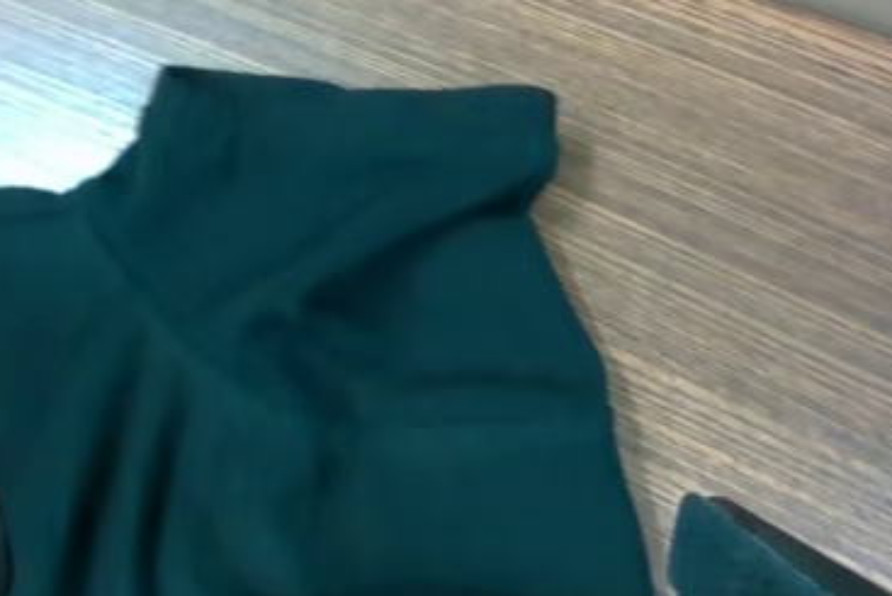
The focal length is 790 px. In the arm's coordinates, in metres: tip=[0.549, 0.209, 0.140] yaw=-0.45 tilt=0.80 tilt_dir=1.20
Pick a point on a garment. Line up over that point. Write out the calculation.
Garment: at (244, 351)
Spot straight below the gripper: (399, 540)
Error right in the image ≈ -0.050 m
Error up in the image ≈ 0.057 m
Image right, in the arm's axes = (cos(yaw), sin(yaw)) = (cos(-0.45), sin(-0.45)) = (0.900, -0.435)
Image up, in the arm's axes = (-sin(yaw), cos(yaw)) = (0.435, 0.900)
Move = error right × image right + error up × image up = -0.050 × (0.900, -0.435) + 0.057 × (0.435, 0.900) = (-0.020, 0.073) m
Goal = tip + move = (0.549, 0.209) + (-0.020, 0.073) = (0.529, 0.282) m
Distance to move = √((-0.020)² + 0.073²) = 0.076 m
Lined up before moving (within 0.02 m)? 0.076 ≥ 0.02, so no
